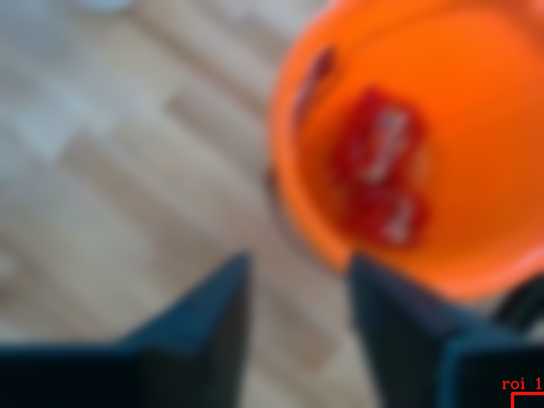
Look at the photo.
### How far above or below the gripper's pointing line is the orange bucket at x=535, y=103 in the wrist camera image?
3.7 centimetres up

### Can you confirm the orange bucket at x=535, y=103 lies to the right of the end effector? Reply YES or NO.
YES

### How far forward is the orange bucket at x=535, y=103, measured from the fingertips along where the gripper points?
11.8 centimetres

